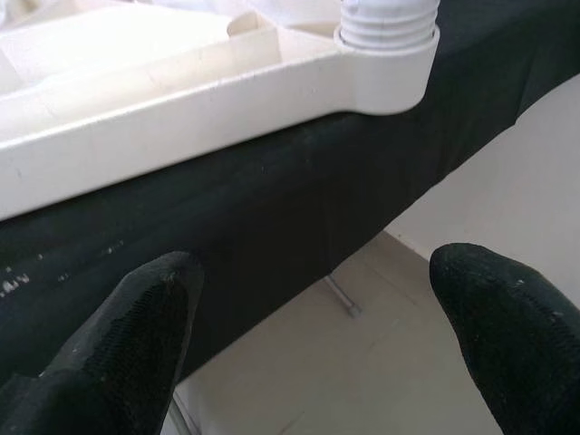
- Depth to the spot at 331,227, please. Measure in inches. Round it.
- The spot at 331,227 sits about 11 inches away.
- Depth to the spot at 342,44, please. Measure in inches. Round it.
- The spot at 342,44 sits about 9 inches away.
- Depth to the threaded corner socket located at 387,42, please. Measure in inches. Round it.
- The threaded corner socket located at 387,42 sits about 8 inches away.
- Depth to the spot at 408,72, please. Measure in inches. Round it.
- The spot at 408,72 sits about 9 inches away.
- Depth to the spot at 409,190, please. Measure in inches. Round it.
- The spot at 409,190 sits about 12 inches away.
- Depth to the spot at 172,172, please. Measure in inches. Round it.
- The spot at 172,172 sits about 9 inches away.
